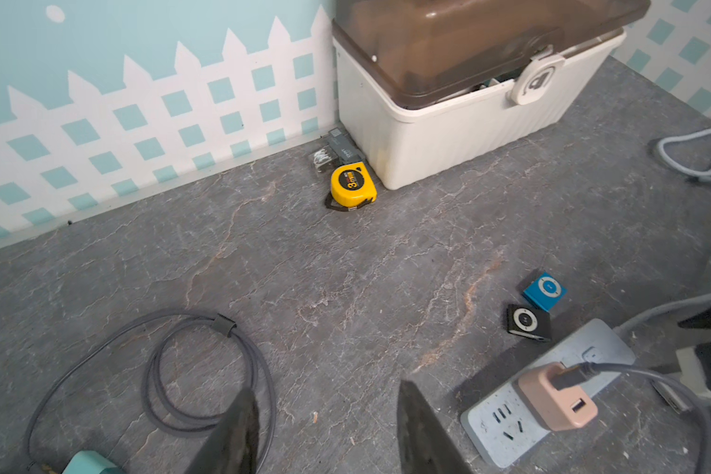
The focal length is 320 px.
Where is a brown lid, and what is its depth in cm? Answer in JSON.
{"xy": [442, 20], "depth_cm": 26.9}
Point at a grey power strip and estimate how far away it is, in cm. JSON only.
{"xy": [502, 425], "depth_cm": 27.5}
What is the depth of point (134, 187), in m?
0.481
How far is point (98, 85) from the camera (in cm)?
36.7
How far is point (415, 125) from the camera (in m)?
0.335
